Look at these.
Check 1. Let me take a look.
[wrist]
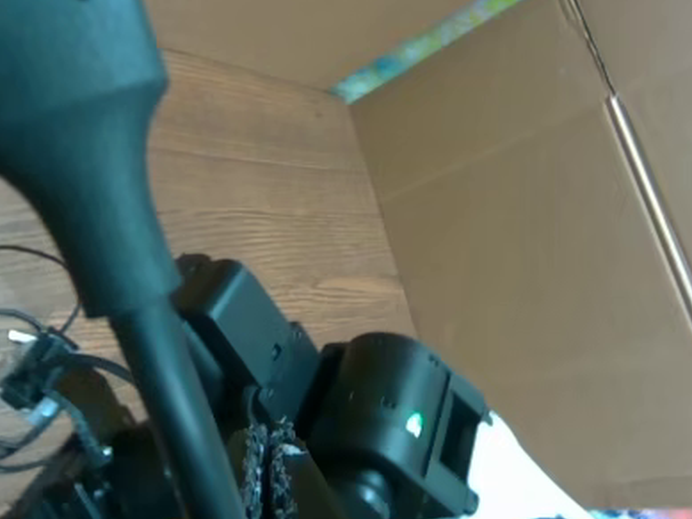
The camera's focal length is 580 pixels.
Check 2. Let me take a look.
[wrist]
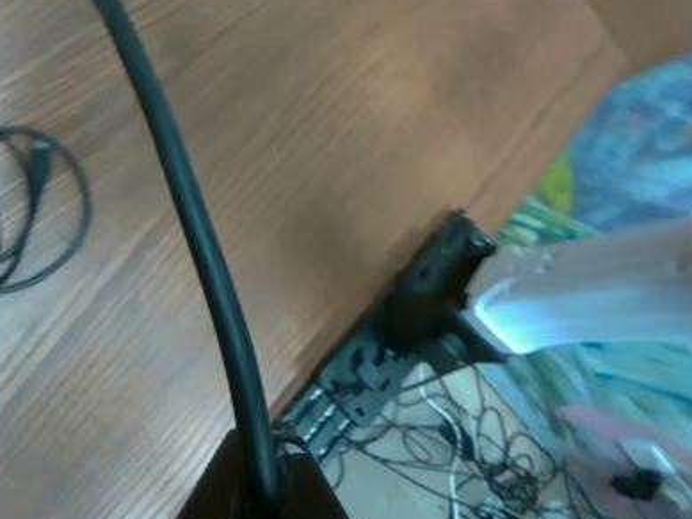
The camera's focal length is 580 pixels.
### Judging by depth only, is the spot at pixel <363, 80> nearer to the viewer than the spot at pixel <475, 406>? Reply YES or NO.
YES.

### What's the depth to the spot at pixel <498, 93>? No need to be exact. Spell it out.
Seventy-one centimetres.

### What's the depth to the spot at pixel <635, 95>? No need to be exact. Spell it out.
Ninety centimetres.

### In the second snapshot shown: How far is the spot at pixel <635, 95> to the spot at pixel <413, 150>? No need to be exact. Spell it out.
Forty-six centimetres.

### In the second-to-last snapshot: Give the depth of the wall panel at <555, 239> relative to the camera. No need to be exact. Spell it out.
Ninety-seven centimetres.

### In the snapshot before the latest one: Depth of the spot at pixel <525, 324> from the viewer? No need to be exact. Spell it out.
One hundred one centimetres.

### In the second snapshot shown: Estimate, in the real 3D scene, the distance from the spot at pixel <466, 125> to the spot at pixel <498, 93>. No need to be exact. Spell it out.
Seven centimetres.

